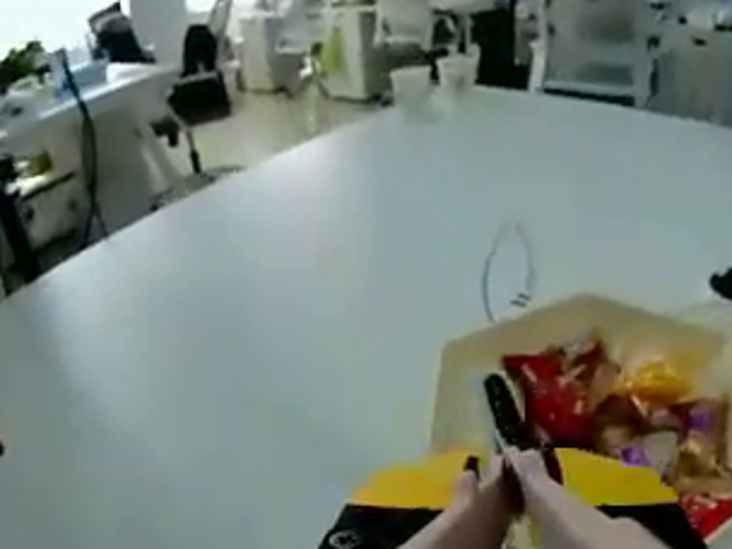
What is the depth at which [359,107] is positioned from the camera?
373.6cm

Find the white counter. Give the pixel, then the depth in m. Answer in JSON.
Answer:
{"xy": [217, 367], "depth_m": 0.388}

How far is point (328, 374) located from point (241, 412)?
7.0cm

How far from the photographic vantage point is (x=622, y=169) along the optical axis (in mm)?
584

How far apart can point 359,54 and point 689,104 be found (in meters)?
2.46

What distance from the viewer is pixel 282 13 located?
4109mm

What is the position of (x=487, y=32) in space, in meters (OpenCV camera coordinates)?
(0.878, -1.891, 3.590)

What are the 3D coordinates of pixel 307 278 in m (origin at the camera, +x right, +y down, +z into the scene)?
(-0.055, 0.004, 0.476)

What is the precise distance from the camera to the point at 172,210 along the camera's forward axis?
65.1 cm

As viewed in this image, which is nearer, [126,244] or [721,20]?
[126,244]

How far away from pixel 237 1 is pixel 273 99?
135.1cm

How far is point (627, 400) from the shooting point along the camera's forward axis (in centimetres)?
26.0

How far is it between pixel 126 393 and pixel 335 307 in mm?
195

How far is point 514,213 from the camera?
0.53m

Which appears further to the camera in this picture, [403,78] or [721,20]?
[721,20]

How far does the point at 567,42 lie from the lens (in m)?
1.83

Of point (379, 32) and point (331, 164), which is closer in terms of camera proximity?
point (331, 164)

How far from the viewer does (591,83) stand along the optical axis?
1.81m
